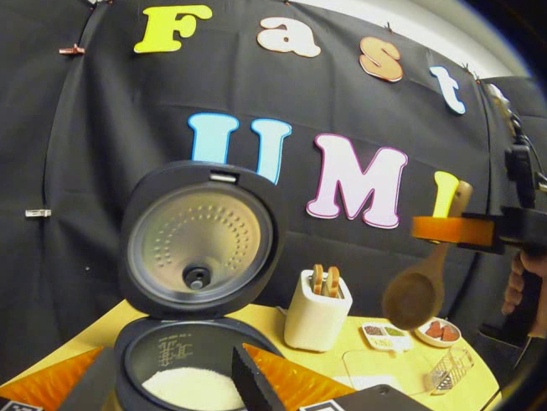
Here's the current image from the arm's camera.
Q1. Which is at a greater distance from the camera, the white chopstick holder at (317, 314) or the divided dish at (387, 333)?
A1. divided dish

Q2. Estimate depth: pixel (135, 27). (Unit: centimeters) Just the number.
A2. 78

Q3. In this picture, how far from the camera is pixel (300, 180), in centimeters? Just the number.
A3. 86

Q4. Say which is more distant from the camera: pixel (71, 305) or pixel (1, 295).
A4. pixel (71, 305)

Q5. Give the depth of pixel (35, 278) relative to the camera. (Unit: centimeters) Just the number.
A5. 62

Q6. For this image, determine the depth of pixel (145, 136). (Unit: centimeters) Just the number.
A6. 80

Q7. What depth would a depth sensor at the camera report for pixel (98, 193), in centimeters? Just the number.
A7. 78

